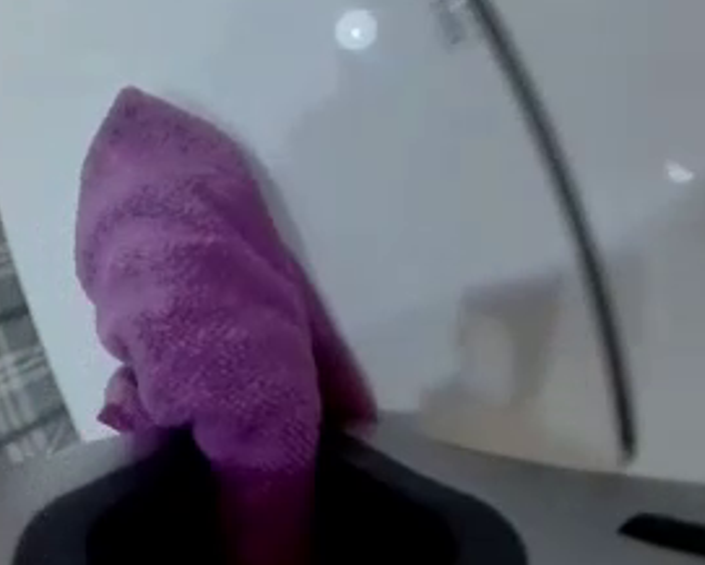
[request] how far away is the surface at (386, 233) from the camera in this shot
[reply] ~10.4 centimeters
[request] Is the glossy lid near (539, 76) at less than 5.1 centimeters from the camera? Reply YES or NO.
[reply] NO
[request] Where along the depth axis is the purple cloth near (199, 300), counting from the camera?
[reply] ~8.9 centimeters
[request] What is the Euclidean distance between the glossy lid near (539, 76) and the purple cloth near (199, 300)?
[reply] ~10.0 centimeters
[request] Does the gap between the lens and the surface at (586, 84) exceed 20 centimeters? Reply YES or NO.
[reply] NO
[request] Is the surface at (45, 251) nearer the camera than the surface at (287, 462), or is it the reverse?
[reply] The surface at (287, 462)
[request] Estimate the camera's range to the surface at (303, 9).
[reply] ~9.1 centimeters
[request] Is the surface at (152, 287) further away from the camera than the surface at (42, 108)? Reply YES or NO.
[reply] NO
